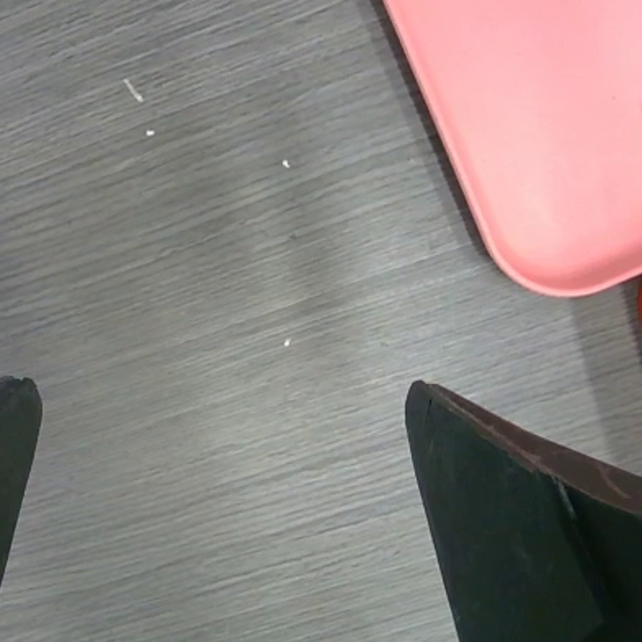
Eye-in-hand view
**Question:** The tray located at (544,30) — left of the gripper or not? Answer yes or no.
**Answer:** No

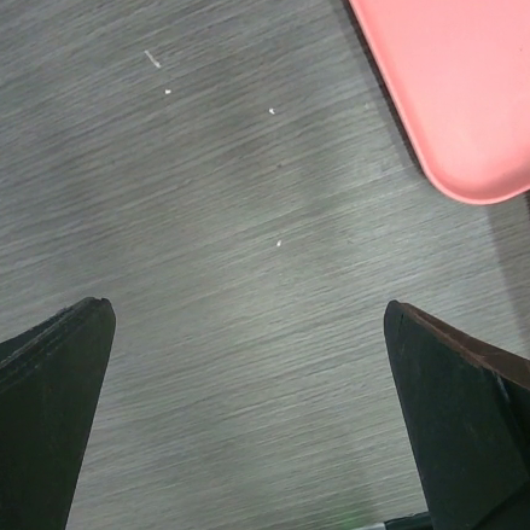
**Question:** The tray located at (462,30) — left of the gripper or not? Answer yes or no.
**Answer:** No

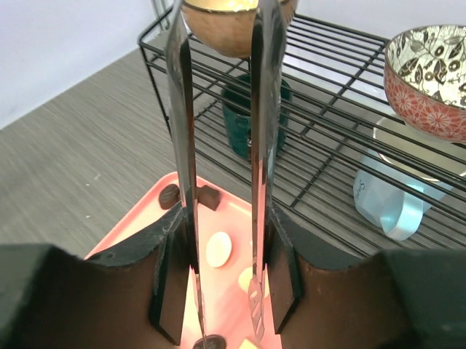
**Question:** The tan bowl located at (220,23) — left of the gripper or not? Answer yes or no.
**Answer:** Yes

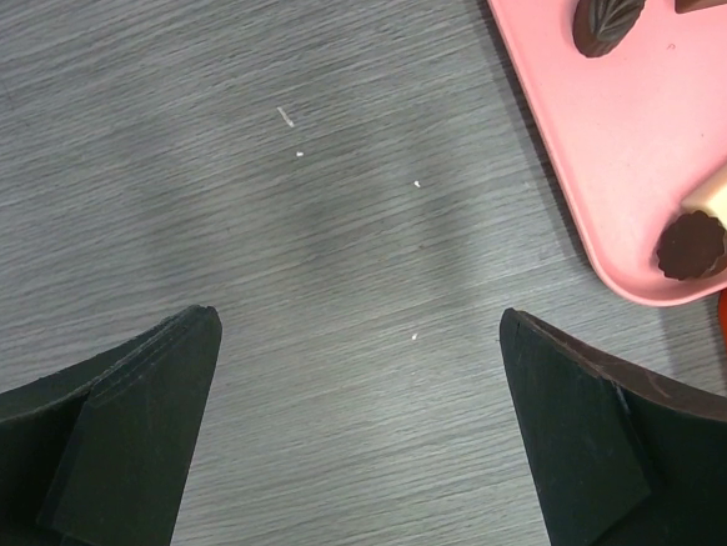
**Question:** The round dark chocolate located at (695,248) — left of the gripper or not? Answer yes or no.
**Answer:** No

